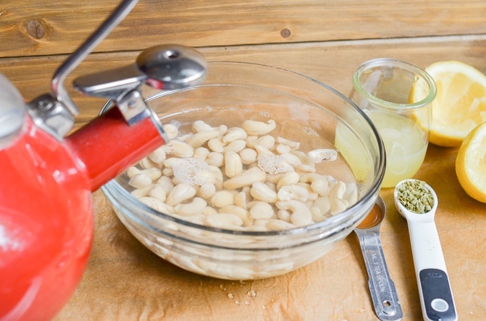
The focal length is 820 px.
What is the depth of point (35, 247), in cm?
40.1
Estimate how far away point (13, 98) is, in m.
0.39
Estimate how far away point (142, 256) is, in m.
0.52
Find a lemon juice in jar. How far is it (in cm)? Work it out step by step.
Location: (396, 111)
Edges: (384, 58), (410, 177)
Size in pixels = √((410 - 384)² + (177 - 58)²) = 122 px
Actual size ≈ 8.6 cm
Depth = focal length × actual size / size in pixels = 820 × 8.6 / 122 = 57.8 cm
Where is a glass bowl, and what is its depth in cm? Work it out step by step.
Location: (294, 124)
Edges: (146, 246), (354, 105)
Size in pixels = √((354 - 146)² + (246 - 105)²) = 251 px
Actual size ≈ 16.7 cm
Depth = focal length × actual size / size in pixels = 820 × 16.7 / 251 = 54.6 cm
